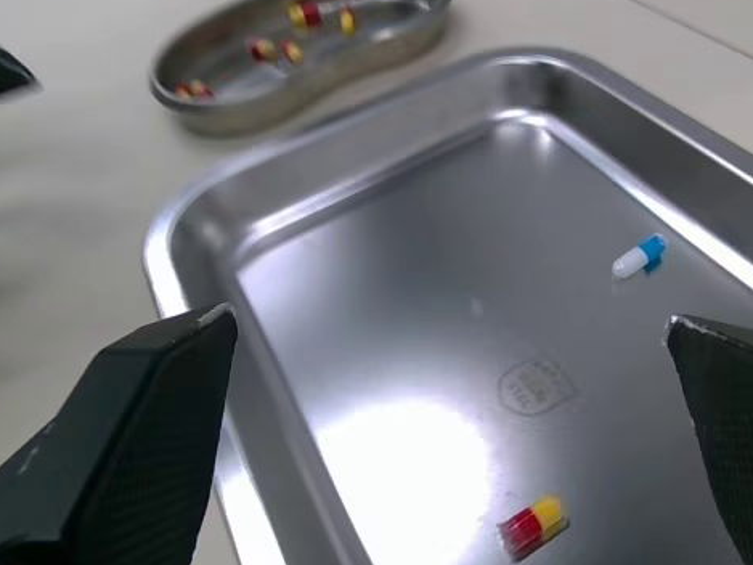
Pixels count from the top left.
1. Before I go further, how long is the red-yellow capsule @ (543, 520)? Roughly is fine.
20 mm
